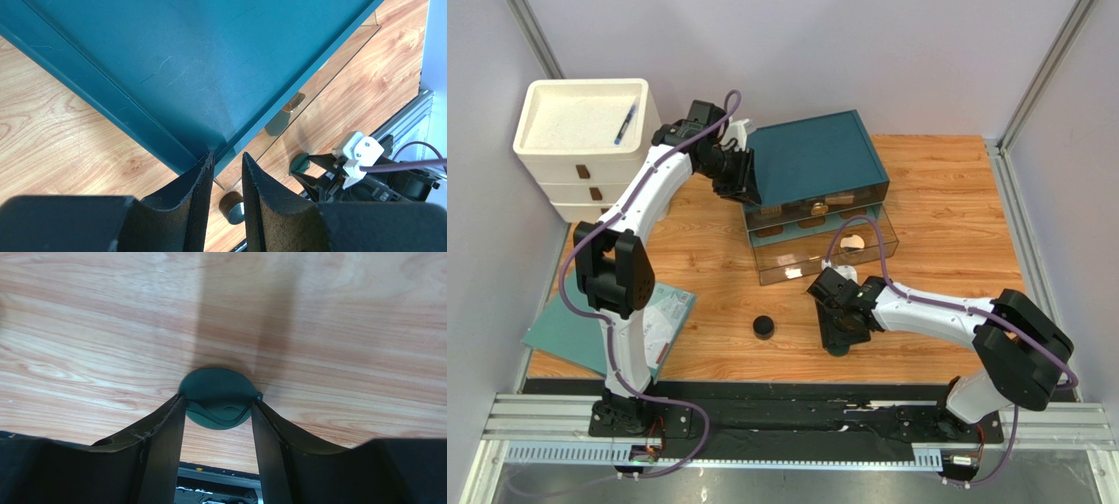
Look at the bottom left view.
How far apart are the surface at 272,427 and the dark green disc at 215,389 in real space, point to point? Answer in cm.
5.6 cm.
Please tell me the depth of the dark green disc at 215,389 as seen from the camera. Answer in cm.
14.2 cm.
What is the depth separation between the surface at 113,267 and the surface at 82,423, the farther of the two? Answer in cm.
6.7 cm.
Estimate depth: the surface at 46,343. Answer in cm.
13.9 cm.
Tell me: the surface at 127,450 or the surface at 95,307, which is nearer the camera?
The surface at 127,450.
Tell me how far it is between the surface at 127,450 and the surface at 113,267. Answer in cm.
9.4 cm.
